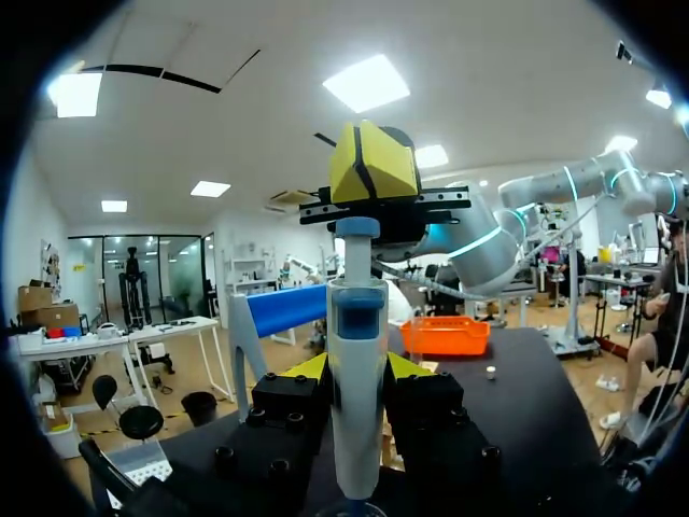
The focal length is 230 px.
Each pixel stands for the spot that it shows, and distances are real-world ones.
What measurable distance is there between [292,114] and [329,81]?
625mm

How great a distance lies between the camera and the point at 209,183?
9.348 ft

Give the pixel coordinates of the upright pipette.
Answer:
[357, 354]

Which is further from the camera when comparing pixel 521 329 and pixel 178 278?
pixel 178 278

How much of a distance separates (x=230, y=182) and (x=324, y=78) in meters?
2.44

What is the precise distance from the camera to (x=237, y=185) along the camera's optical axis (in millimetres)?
3284

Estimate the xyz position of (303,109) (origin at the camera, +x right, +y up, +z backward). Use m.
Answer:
(-0.517, 1.572, -1.801)

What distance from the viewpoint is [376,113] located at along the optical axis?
2.02m

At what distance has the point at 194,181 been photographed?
2.72 metres

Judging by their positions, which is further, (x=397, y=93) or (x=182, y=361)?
(x=182, y=361)

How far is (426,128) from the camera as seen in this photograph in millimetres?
2306

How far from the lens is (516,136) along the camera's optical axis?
7.094 feet

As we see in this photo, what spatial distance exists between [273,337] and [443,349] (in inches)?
131.64

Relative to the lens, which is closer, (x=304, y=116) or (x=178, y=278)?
(x=304, y=116)

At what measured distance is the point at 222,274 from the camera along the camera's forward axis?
14.363ft

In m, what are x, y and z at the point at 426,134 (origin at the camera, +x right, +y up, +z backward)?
(0.899, 1.713, -2.431)

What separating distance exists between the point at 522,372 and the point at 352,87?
216.6 cm

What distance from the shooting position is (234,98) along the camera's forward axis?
1.40 m
